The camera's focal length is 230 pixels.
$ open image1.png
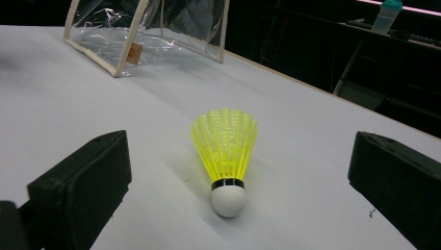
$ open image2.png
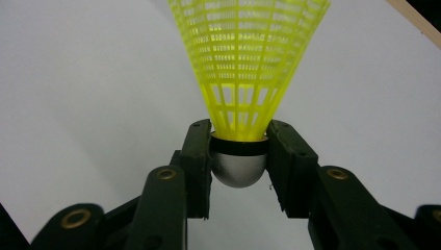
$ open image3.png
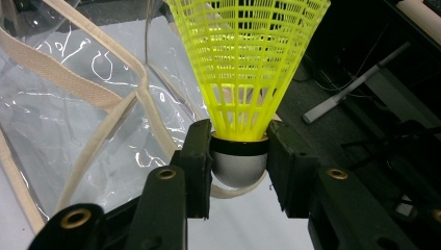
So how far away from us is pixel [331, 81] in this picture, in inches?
About 65.9 inches

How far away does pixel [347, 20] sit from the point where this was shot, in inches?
About 57.9 inches

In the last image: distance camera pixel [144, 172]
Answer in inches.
About 12.3 inches

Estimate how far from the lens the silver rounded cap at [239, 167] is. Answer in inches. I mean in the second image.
About 3.1 inches

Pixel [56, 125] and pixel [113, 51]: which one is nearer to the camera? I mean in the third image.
Pixel [113, 51]

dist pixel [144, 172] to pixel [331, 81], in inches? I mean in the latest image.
About 66.9 inches

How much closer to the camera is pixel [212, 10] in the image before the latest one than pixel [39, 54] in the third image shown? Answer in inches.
4.7 inches

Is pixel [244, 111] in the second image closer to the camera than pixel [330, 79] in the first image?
Yes

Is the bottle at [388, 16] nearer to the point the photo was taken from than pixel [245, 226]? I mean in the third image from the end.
No

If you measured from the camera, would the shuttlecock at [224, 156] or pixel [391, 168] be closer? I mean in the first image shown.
Pixel [391, 168]

